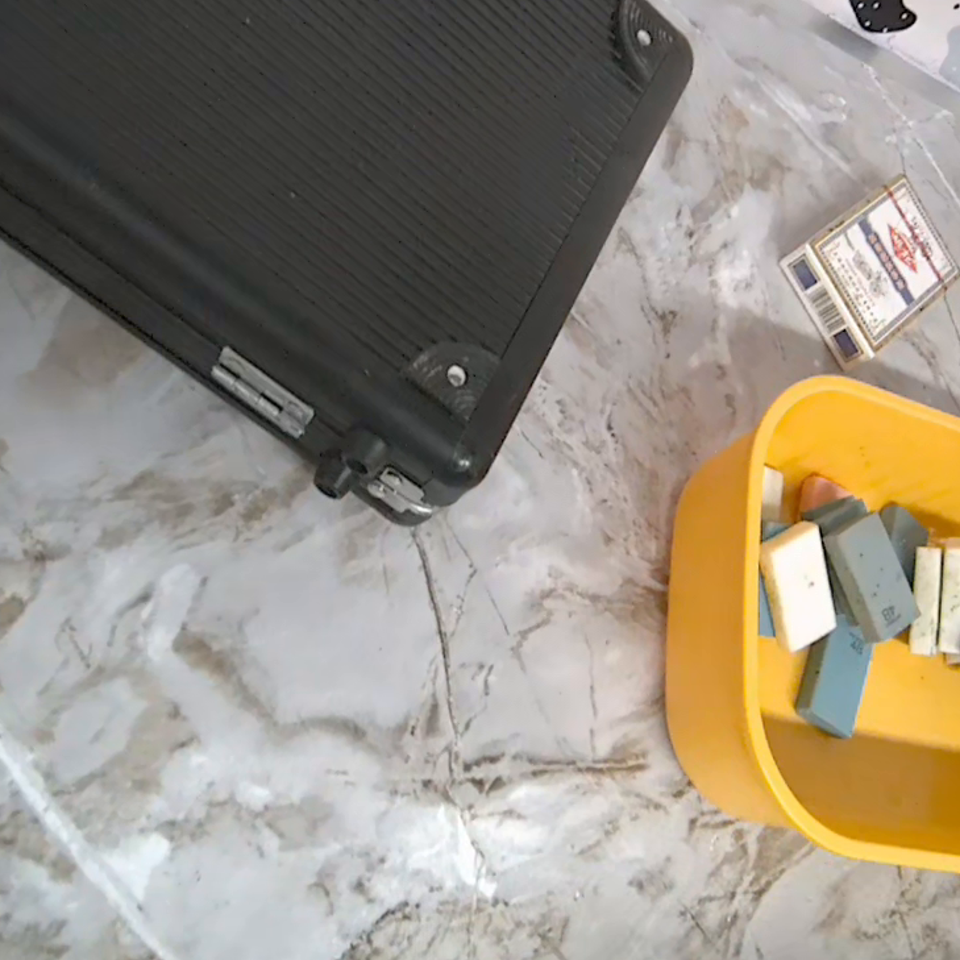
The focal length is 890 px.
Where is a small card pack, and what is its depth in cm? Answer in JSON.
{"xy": [868, 264], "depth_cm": 42.2}
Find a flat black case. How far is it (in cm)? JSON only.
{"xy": [103, 40], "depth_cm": 24.9}
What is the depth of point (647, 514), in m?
0.366
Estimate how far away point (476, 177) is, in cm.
28.7
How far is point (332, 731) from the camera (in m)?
0.297
